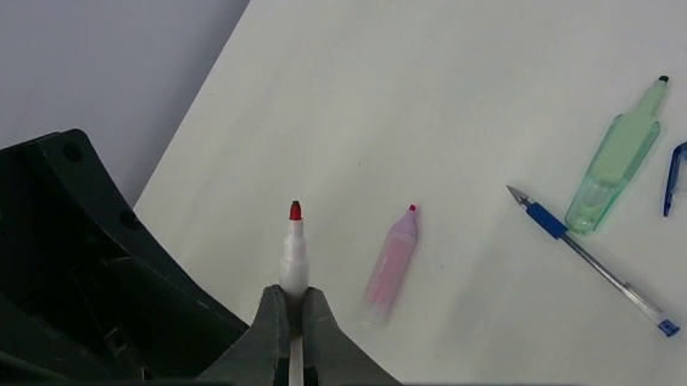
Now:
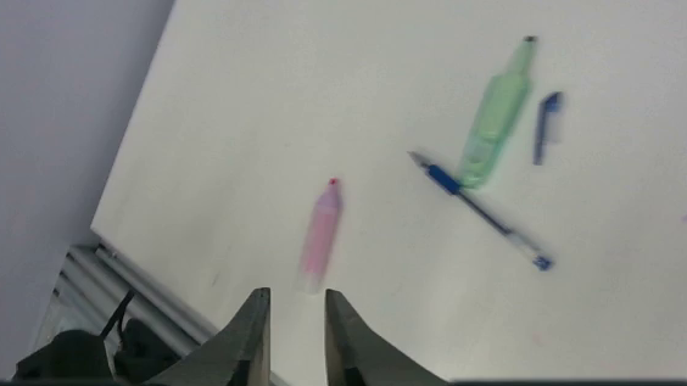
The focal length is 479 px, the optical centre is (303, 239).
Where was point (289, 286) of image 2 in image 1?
[351, 315]
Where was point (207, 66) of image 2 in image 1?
[279, 74]
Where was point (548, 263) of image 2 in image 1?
[676, 329]
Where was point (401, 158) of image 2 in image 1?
[497, 192]
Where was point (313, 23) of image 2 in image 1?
[404, 42]
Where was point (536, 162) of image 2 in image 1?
[665, 214]
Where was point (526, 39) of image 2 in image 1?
[661, 78]
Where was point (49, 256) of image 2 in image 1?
hidden
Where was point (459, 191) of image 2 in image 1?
[566, 235]
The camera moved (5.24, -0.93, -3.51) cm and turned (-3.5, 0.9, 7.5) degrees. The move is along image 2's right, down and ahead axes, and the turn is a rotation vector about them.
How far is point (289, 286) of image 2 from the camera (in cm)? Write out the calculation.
In image 1: (351, 315)
Lens distortion: small
Without the rotation = (351, 315) rotated by (3.5, -0.9, -7.5) degrees = (351, 279)
Disparity in x = 351 − 289 = 62 px
Pixels from centre = 351 − 303 = 48 px
Depth = (focal length × move right − pixels from centre × move ahead) ÷ disparity = (479 × 5.24 − 48 × (-3.51)) ÷ 62 = (2509.96 − (-168.48)) ÷ 62 = 2678.44 ÷ 62 = 43.2 cm
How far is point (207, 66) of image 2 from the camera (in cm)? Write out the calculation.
In image 1: (279, 74)
Lens distortion: small
Without the rotation = (279, 74) rotated by (3.5, -0.9, -7.5) degrees = (247, 46)
Disparity in x = 247 − 207 = 40 px
Pixels from centre = 247 − 303 = -56 px
Depth = (focal length × move right − pixels from centre × move ahead) ÷ disparity = (479 × 5.24 − (-56) × (-3.51)) ÷ 40 = (2509.96 − 196.56) ÷ 40 = 2313.4 ÷ 40 = 57.8 cm
